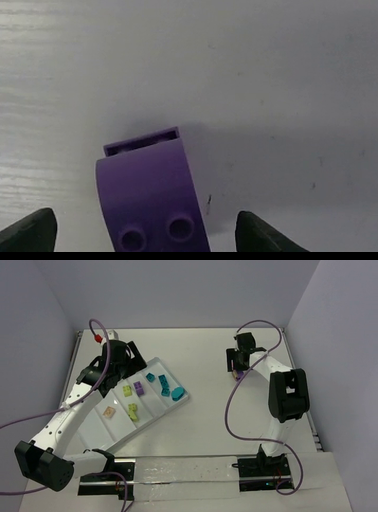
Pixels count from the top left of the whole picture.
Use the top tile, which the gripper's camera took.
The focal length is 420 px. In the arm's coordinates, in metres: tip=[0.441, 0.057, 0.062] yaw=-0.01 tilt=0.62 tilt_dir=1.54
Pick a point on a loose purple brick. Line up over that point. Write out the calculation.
Loose purple brick: at (151, 222)
Where the gripper would land: (143, 218)
Offset right in the picture ≈ 0.003 m
Offset up in the picture ≈ 0.003 m
Picture right, in the arm's axes = (cos(yaw), sin(yaw)) = (cos(-0.01), sin(-0.01)) = (1.000, -0.010)
Picture up, in the arm's axes = (-sin(yaw), cos(yaw)) = (0.010, 1.000)
Move = offset right × picture right + offset up × picture up = 0.003 × (1.000, -0.010) + 0.003 × (0.010, 1.000) = (0.003, 0.003) m
New position = tip + move = (0.441, 0.057) + (0.003, 0.003) = (0.444, 0.060) m
Length of the move = √(0.003² + 0.003²) = 0.004 m
Already lined up (within 0.02 m)? 0.004 < 0.02, so yes
